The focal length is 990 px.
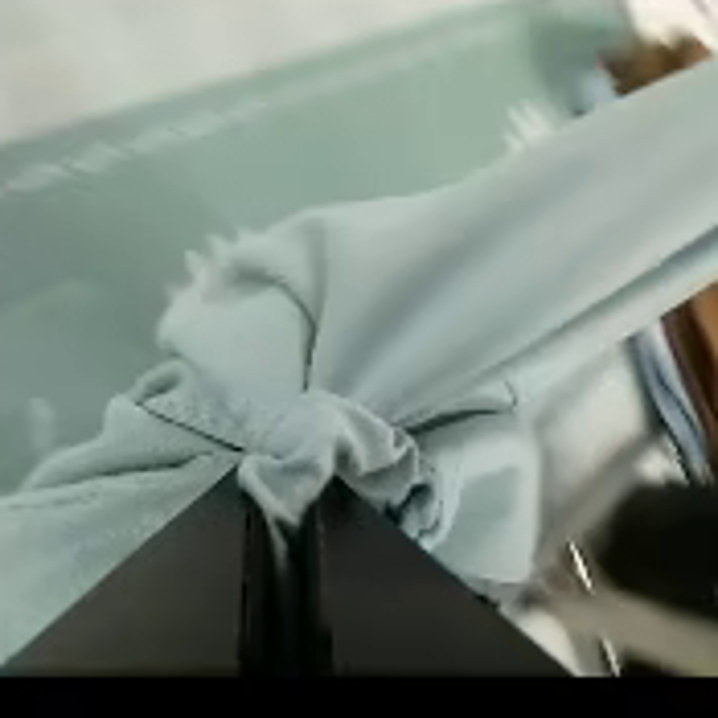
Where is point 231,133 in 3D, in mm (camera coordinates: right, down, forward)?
(-68, -120, 521)

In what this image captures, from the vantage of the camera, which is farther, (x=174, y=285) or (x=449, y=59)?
(x=449, y=59)

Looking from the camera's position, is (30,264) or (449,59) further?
(449,59)

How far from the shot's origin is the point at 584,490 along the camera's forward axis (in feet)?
2.23

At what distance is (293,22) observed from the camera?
0.56m

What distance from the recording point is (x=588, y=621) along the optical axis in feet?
1.88

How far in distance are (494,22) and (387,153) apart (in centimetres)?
17.0

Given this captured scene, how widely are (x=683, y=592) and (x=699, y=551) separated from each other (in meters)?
0.03

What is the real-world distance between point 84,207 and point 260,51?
0.15 metres

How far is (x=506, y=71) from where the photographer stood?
0.70 meters

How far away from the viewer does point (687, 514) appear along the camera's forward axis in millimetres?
632

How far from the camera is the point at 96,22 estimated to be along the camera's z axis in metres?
0.47

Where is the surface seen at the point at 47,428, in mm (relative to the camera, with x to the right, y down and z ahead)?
(-134, 30, 419)

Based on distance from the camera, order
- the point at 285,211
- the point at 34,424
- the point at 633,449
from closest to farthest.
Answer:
the point at 34,424, the point at 285,211, the point at 633,449

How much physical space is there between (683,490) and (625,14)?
402 millimetres

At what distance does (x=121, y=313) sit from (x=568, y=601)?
1.036ft

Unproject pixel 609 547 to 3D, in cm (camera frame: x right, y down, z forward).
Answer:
(16.2, 12.3, 65.2)

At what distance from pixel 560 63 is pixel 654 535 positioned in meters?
0.35

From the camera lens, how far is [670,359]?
740mm

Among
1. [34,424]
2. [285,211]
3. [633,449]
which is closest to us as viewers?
[34,424]

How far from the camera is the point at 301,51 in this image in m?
0.57

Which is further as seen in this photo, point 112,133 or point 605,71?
point 605,71

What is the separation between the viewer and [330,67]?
580mm
